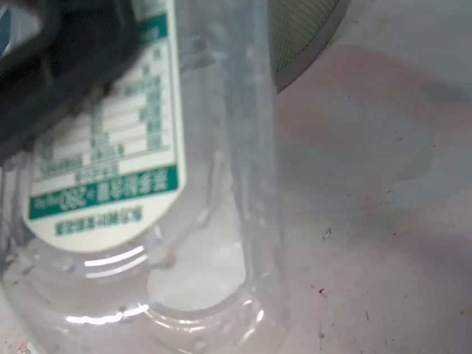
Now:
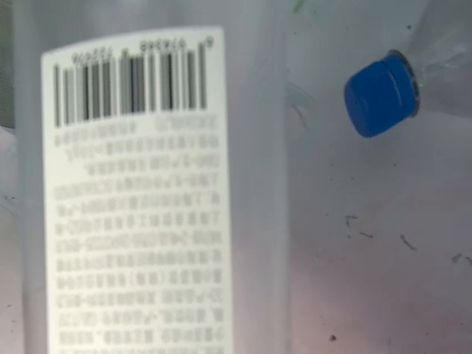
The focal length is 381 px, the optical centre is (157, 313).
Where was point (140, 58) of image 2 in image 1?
out of view
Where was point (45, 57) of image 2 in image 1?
moved
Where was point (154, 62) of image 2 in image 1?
out of view
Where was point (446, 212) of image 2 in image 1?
out of view
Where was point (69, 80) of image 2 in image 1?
out of view
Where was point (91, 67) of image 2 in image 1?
out of view
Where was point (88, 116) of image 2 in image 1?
out of view
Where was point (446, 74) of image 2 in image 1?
out of view
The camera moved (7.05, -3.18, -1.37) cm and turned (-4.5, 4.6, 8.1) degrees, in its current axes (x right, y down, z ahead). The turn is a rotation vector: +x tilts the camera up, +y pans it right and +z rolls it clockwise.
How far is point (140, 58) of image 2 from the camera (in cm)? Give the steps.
Same point in image 1: out of view, so can't triangulate
Estimated depth ≈ 6.4 cm
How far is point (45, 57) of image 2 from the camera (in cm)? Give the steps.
Same point in image 1: it moved, so can't triangulate
Estimated depth ≈ 6.8 cm
